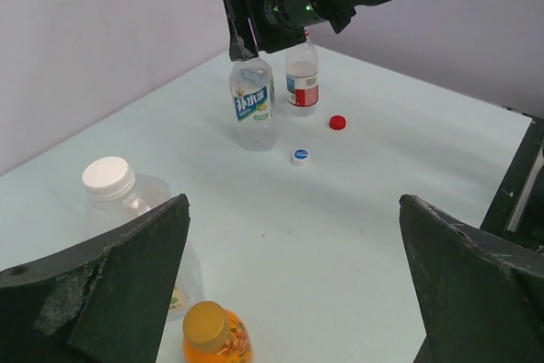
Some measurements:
**Question:** Which has fewer pixel columns between it and the image's right edge: the small orange bottle near (214, 342) or the white cap near (107, 178)?
**Answer:** the small orange bottle

**Question:** From the camera's view, which side of the white cap near (107, 178) faces away from the small orange bottle near (214, 342), left or right, so a sideways reach there won't hit the small orange bottle near (214, 342)?
**Answer:** left

**Question:** If the image were displayed upside down on a monitor, which of the small orange bottle near (214, 342) or the white cap near (107, 178) would a viewer see further down the screen?
**Answer:** the white cap

